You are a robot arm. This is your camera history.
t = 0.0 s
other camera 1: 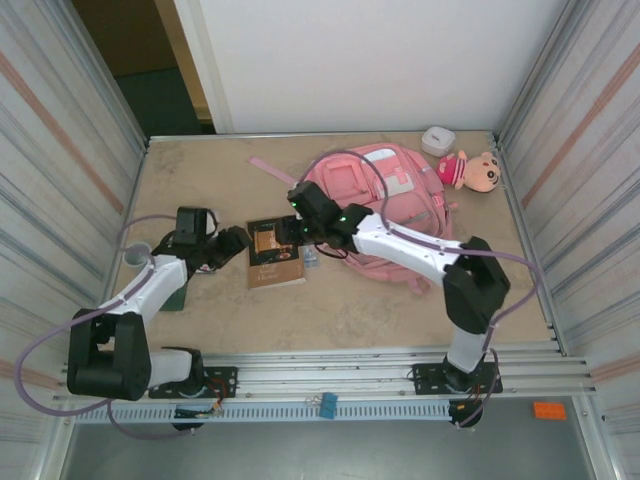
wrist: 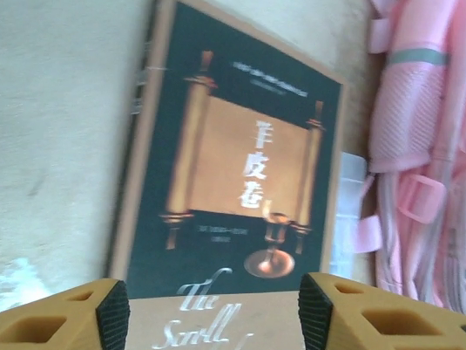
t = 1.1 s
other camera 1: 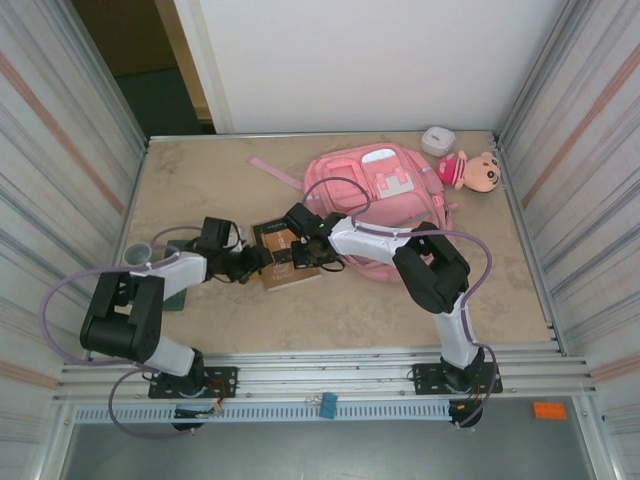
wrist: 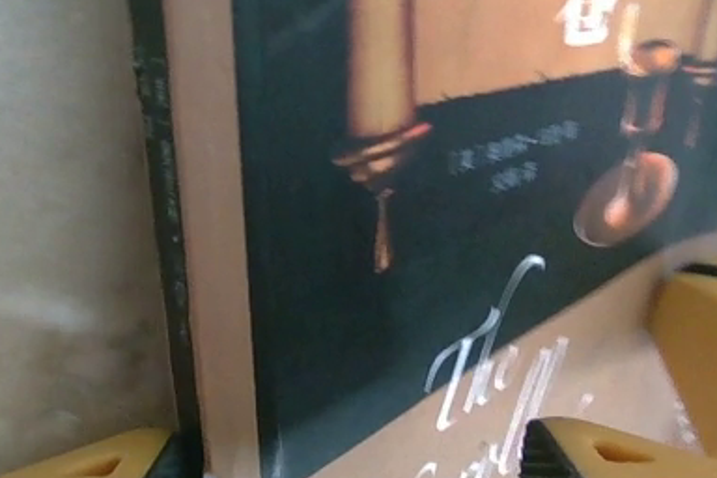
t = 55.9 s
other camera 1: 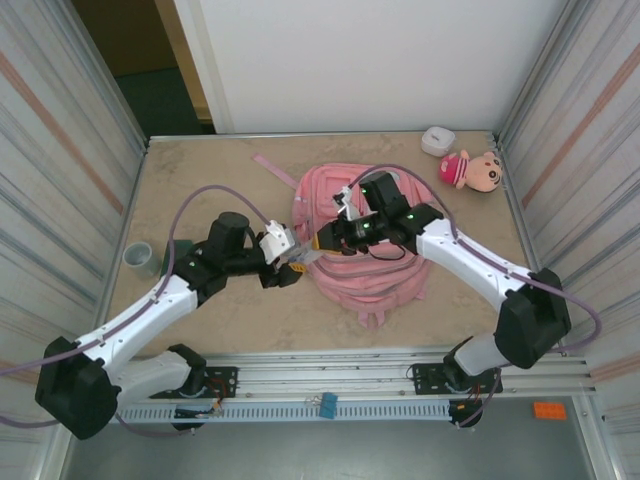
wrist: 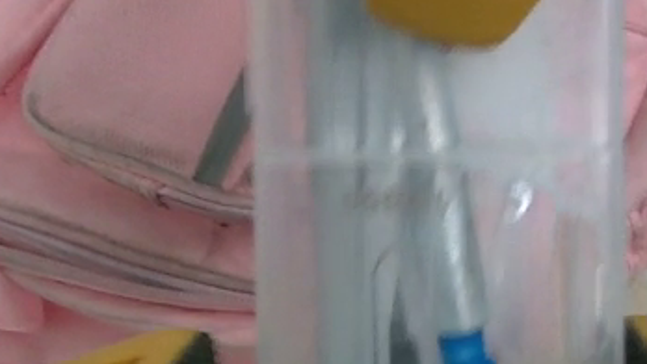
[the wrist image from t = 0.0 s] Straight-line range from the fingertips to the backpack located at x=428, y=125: 23.3 cm.
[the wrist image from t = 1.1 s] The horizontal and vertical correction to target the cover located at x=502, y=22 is 1.8 cm right and 5.0 cm up.
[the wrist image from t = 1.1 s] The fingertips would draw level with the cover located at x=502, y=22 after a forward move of 2.6 cm.
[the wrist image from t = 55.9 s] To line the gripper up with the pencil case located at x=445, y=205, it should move 0.3 cm right and 2.3 cm up.
